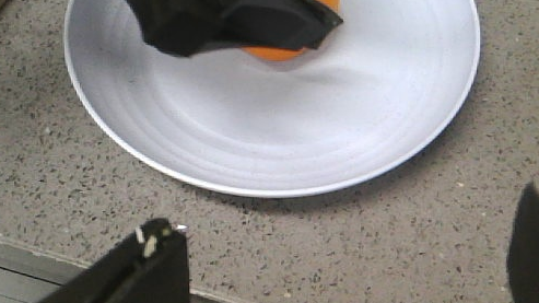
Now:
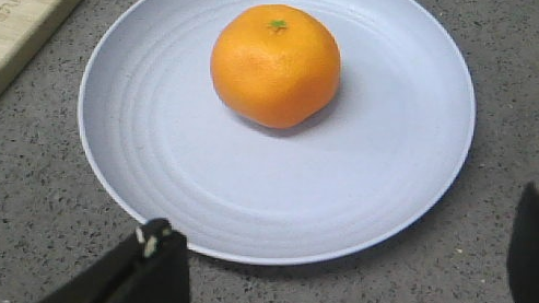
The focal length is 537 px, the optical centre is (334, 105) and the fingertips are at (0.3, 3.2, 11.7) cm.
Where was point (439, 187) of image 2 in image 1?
[440, 122]
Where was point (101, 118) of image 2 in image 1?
[89, 51]
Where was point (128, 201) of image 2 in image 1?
[121, 135]
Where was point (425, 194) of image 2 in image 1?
[426, 128]
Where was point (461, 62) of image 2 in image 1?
out of view
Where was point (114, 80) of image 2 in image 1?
[101, 11]
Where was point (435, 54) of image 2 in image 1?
out of view
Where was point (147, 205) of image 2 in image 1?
[140, 138]
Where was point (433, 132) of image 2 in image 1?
[435, 66]
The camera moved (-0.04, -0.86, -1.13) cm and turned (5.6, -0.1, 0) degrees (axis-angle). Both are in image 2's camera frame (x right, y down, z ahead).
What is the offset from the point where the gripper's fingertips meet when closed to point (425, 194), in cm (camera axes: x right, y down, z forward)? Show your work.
Same point in image 1: (426, 128)
Lens distortion: small
Corrected for the turn = (426, 128) rotated by (-5.6, 0.1, 0) degrees = (428, 181)
Shift in y = 181 - 194 = -13 px
Pixels from centre = 181 - 105 = 76 px
Depth = (focal length * move down - pixels from centre * move ahead) / shift = (537 * (-0.86) - 76 * (-1.13)) / (-13) = (-461.82 - (-85.88)) / (-13) = -375.94 / (-13) = 28.9 cm
Right of the camera = (x - centre x) * depth / focal length = (425 - 334) * 28.9 / 537 = 4.9 cm
Down from the camera = (y - centre y) * depth / focal length = (194 - 105) * 28.9 / 537 = 4.8 cm
From the fingertips = (right, down, depth) - fingertips = (4.9, 4.8, 28.9) - (0.3, 3.2, 11.7) = (4.6, 1.6, 17.2) cm
Between the fingers? no
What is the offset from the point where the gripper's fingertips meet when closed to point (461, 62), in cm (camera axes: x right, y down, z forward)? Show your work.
Same point in image 1: out of view, so can't triangulate
Depth by eye ~ 33.5 cm
Right of the camera = (x - centre x) * depth / focal length = (461 - 334) * 33.5 / 537 = 7.9 cm
Down from the camera = (y - centre y) * depth / focal length = (62 - 105) * 33.5 / 537 = -2.7 cm
From the fingertips = (right, down, depth) - fingertips = (7.9, -2.7, 33.5) - (0.3, 3.2, 11.7) = (7.6, -5.9, 21.8) cm
Between the fingers? no
